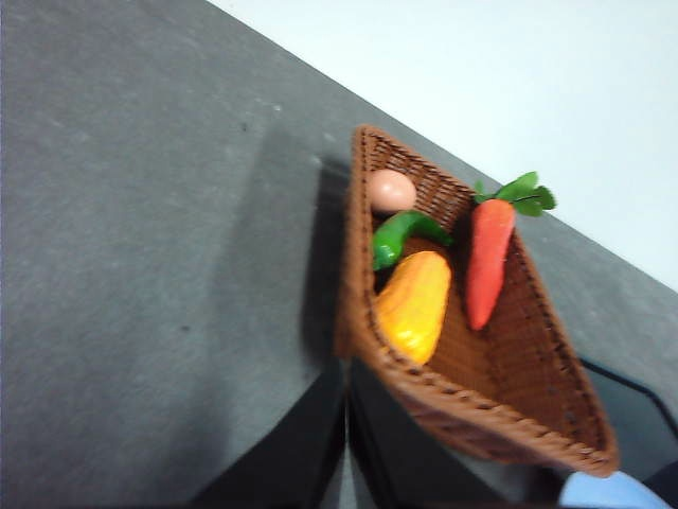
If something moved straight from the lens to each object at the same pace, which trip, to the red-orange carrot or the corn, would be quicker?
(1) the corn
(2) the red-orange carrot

1

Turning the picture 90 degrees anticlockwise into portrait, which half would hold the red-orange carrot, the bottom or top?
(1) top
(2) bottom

1

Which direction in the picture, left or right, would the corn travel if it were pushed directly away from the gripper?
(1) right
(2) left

1

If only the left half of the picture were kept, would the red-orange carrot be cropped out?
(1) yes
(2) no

1

